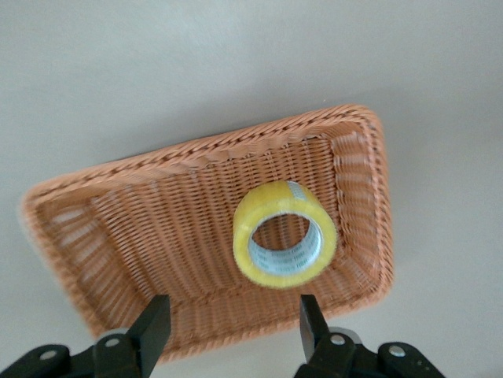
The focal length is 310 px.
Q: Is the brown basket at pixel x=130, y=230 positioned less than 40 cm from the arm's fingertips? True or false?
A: true
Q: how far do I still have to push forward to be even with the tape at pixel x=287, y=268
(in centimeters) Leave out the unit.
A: 18.5
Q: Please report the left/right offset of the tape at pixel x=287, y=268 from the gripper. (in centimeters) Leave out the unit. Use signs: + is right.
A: 4.8
